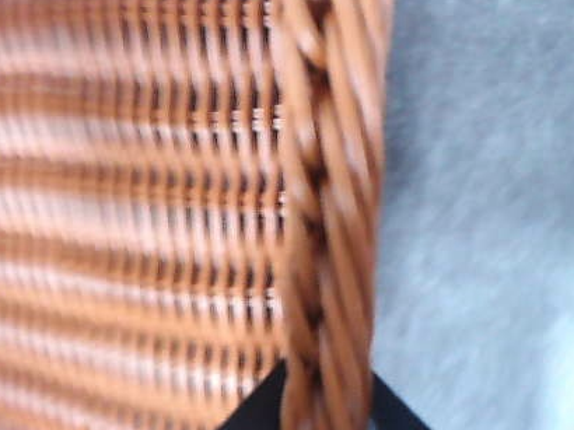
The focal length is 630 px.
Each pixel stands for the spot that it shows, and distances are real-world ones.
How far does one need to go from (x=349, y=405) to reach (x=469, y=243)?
2.74 inches

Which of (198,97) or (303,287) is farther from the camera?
(198,97)

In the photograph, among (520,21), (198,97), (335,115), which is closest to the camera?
(335,115)

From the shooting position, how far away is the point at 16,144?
183 mm

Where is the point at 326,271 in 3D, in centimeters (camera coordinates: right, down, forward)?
(0.6, 0.8, 9.2)

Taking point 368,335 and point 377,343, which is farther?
point 377,343

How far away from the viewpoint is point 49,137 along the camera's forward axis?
0.583 feet

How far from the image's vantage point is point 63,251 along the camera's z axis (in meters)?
0.182

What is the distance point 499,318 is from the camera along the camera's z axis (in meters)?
0.149

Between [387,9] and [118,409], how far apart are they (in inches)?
5.66

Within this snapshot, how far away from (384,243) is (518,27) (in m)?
0.057

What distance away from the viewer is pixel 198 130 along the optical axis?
158mm

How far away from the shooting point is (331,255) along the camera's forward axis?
90mm

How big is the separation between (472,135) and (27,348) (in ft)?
0.470

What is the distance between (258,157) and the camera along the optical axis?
153 mm

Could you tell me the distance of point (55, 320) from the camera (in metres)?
0.187

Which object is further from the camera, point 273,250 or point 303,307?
point 273,250

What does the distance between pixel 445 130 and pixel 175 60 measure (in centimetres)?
6.7

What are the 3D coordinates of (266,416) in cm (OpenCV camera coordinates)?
(-0.3, 3.2, 10.0)

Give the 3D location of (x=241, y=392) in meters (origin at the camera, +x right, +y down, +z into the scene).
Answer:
(-0.012, 0.047, 0.165)

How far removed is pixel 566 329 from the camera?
0.469 feet

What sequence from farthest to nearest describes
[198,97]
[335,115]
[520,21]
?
[198,97]
[520,21]
[335,115]
